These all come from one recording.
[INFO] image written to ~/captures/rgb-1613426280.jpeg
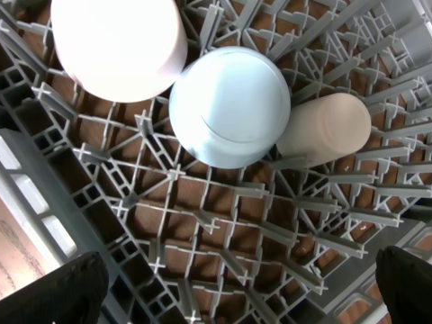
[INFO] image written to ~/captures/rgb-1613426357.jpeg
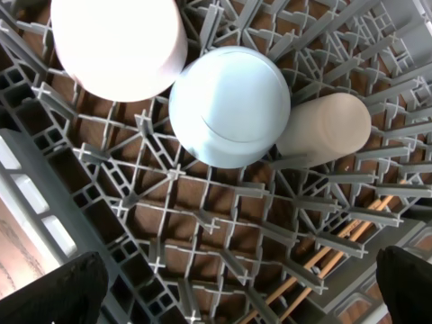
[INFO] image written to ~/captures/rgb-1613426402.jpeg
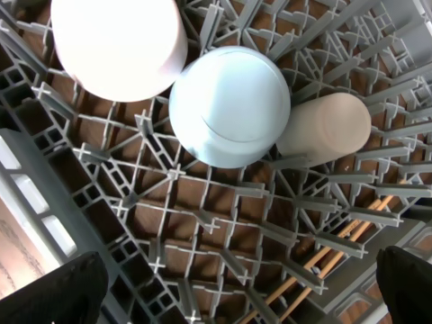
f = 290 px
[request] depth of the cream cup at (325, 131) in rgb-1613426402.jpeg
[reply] Somewhere near 0.265 m.
